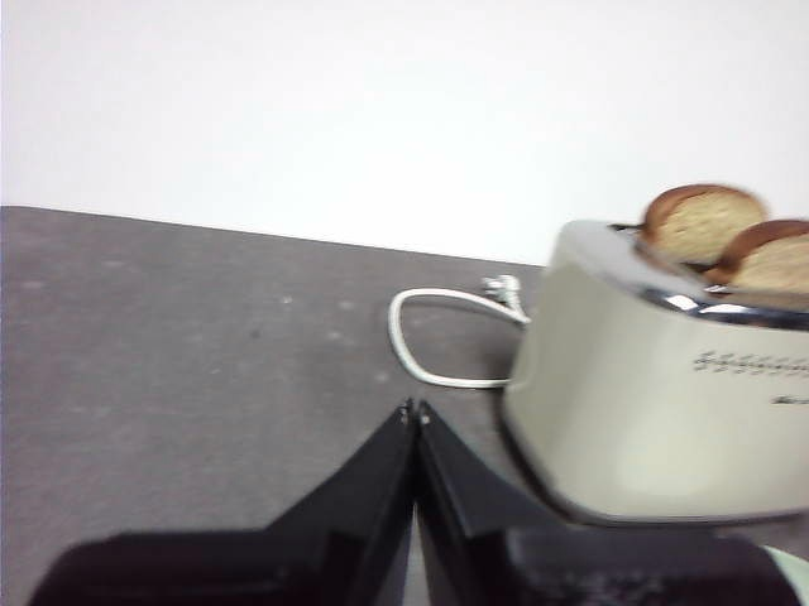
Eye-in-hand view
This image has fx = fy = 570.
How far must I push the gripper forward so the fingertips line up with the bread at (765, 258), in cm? about 21.7 centimeters
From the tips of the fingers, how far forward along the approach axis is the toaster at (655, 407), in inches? about 7.4 inches
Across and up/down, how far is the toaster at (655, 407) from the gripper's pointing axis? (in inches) right: 5.7 inches and down: 4.3 inches
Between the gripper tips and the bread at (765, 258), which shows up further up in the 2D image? the bread at (765, 258)
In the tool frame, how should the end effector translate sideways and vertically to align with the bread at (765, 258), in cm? right: 20.9 centimeters and down: 2.3 centimeters
